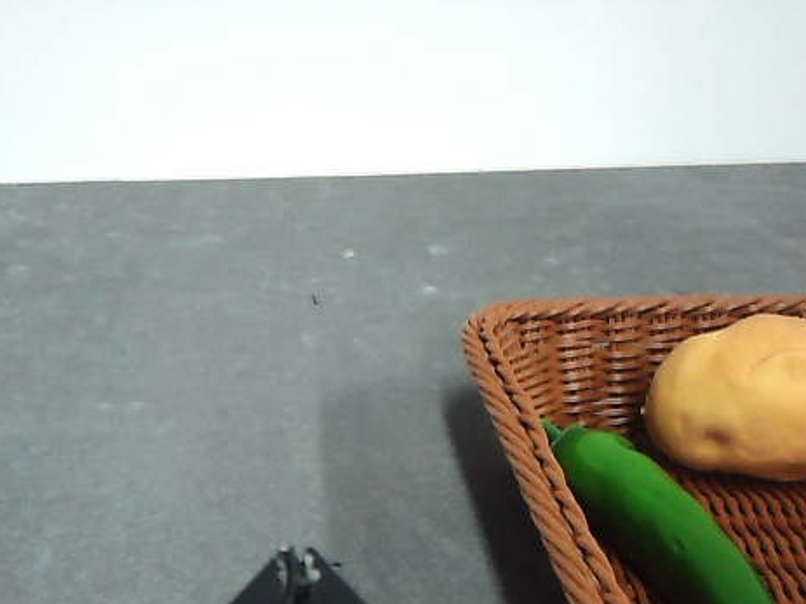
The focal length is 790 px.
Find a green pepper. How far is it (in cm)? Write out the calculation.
Location: (683, 556)
Opposite edges: (662, 596), (734, 544)
Apparent span = √((734 - 662)² + (596 - 544)²) = 89 px
Actual span ≈ 2.8 cm
Distance from the camera = focal length × actual span / apparent span = 790 × 2.8 / 89 = 24.9 cm
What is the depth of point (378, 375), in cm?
43.3
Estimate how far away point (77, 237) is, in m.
0.62
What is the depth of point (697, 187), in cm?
70.7
